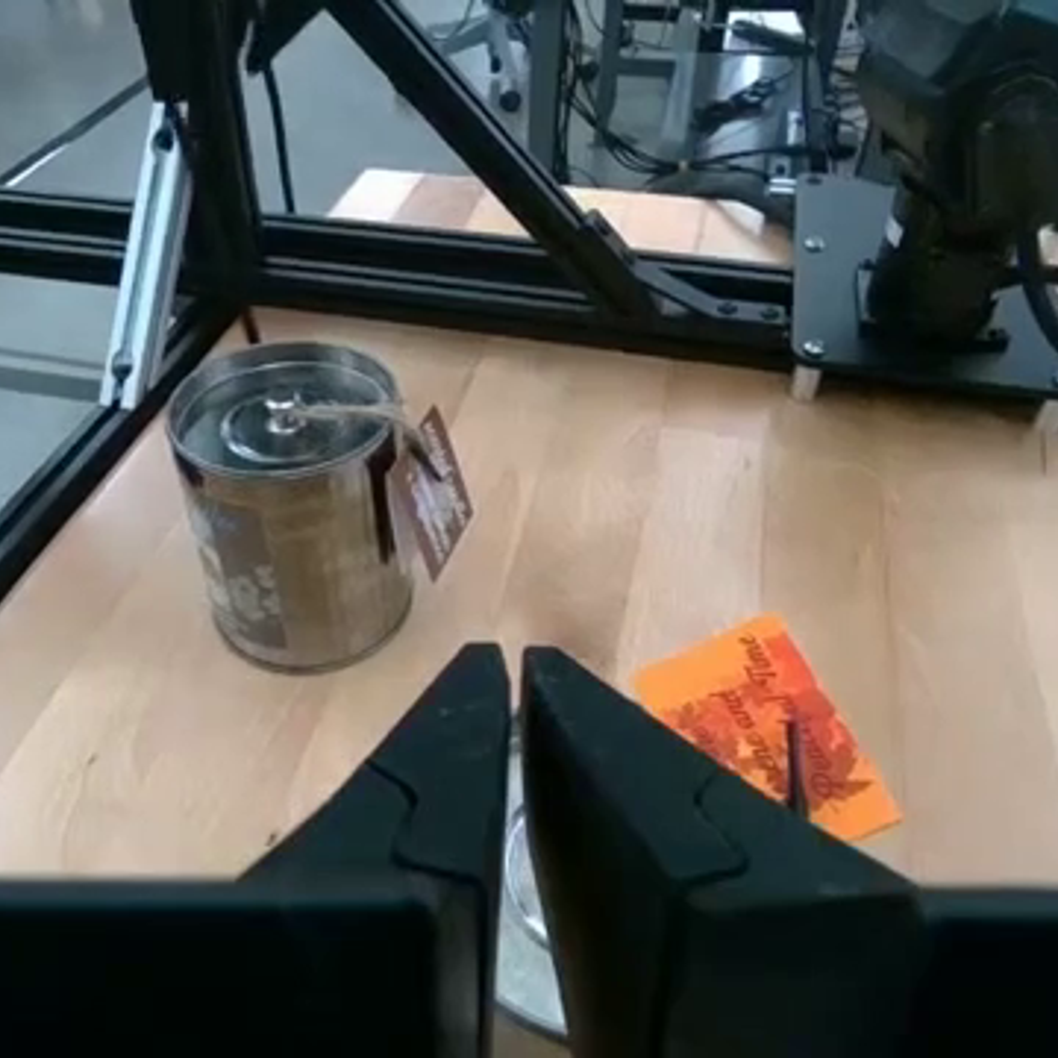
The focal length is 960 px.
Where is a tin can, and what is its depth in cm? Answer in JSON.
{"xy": [280, 409], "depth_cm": 30.6}
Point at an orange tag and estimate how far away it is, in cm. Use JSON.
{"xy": [733, 689], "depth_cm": 20.2}
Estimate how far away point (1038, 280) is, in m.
0.409
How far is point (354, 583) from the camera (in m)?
0.319
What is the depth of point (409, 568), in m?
0.339
